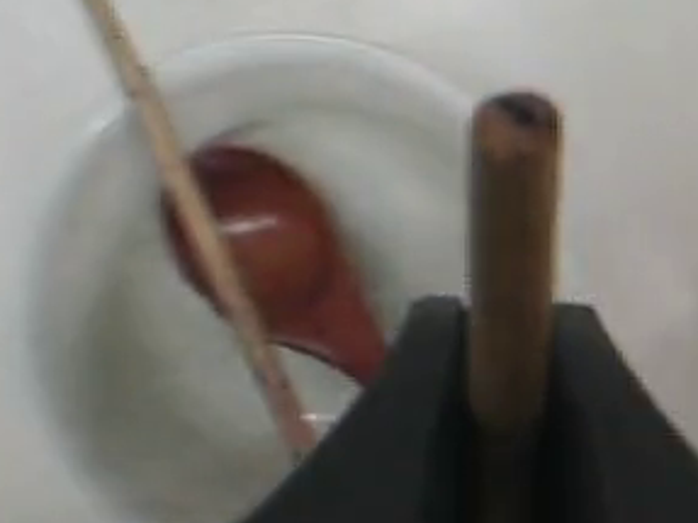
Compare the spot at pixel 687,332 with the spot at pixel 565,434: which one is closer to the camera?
the spot at pixel 565,434
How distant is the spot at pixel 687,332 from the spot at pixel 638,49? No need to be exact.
78 mm
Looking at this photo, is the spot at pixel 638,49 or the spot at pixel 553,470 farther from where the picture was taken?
the spot at pixel 638,49
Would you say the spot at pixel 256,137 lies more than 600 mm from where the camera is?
no
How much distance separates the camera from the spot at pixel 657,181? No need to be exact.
320 mm
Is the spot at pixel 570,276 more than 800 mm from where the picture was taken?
no
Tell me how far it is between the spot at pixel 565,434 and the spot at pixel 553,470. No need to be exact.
6 mm
